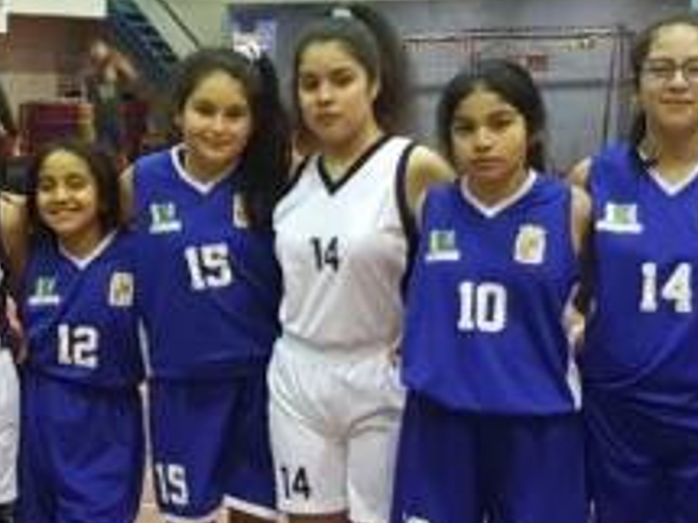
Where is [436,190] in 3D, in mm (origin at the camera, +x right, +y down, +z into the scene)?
(183, -151, 3979)

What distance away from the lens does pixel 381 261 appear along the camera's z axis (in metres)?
4.03

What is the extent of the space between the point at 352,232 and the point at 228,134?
39 cm

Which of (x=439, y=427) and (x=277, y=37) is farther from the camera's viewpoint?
(x=277, y=37)

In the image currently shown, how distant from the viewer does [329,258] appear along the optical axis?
403cm

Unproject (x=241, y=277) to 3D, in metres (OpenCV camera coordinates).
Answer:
(-0.24, 0.04, 4.19)

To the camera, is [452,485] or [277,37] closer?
[452,485]

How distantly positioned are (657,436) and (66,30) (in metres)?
20.2

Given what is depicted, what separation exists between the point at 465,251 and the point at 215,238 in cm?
63

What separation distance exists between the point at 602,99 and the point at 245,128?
19003 millimetres

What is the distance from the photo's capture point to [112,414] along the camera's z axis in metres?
4.33

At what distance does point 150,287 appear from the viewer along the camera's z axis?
13.9 feet

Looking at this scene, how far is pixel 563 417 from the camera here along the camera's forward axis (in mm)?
3844

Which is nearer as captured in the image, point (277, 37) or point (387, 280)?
point (387, 280)

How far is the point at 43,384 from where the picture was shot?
170 inches

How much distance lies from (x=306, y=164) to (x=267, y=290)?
0.30m

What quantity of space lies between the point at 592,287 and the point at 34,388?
4.42 feet

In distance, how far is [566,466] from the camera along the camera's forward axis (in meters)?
3.86

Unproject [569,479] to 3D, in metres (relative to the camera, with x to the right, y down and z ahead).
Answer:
(0.46, 0.45, 3.87)

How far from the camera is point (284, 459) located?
4146mm

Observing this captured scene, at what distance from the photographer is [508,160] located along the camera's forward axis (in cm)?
383
